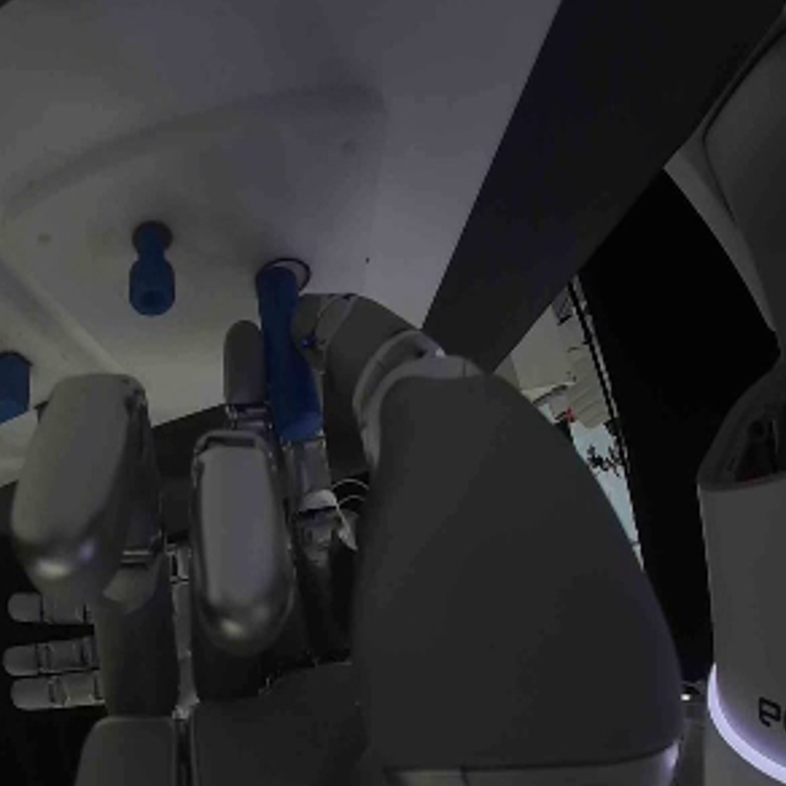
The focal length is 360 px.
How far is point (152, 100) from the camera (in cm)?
6.1
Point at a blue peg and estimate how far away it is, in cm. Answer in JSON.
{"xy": [146, 267], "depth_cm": 8.5}
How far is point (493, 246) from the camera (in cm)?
17.2
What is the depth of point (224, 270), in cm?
11.8
